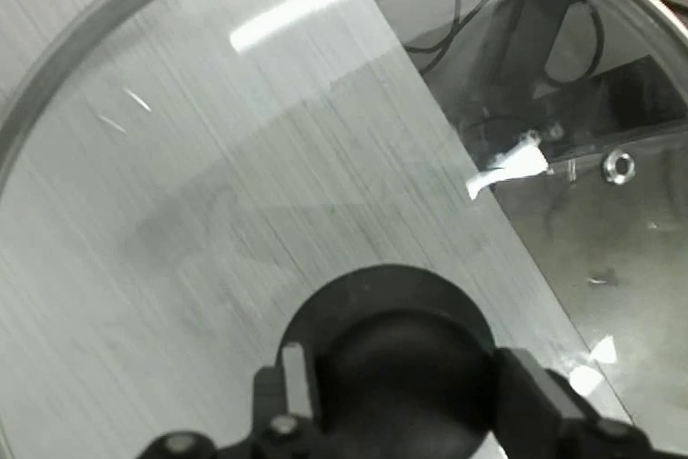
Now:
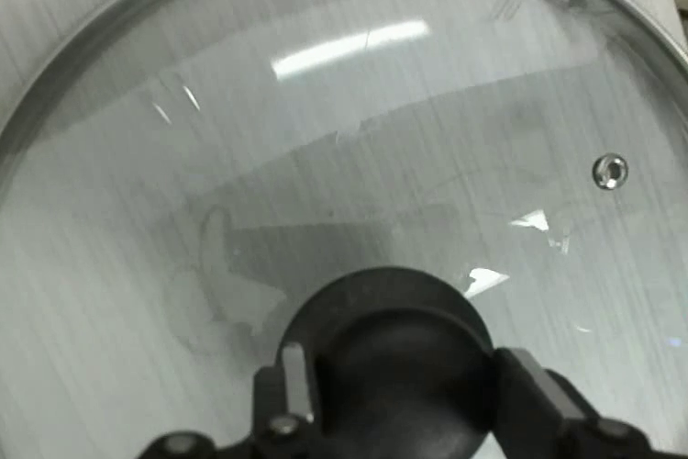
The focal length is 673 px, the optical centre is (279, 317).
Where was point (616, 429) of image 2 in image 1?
on the gripper
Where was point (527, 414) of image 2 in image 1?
on the gripper
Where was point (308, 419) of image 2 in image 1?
on the gripper
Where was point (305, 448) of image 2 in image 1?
on the gripper
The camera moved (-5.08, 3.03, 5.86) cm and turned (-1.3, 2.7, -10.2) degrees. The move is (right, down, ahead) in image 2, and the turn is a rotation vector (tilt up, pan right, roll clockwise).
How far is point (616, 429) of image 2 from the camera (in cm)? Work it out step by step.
Same point in image 1: it moves with the camera, so can't triangulate
Estimated depth ~ 12.6 cm
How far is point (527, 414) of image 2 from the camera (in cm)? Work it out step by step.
Same point in image 1: it moves with the camera, so can't triangulate
Estimated depth ~ 14.9 cm
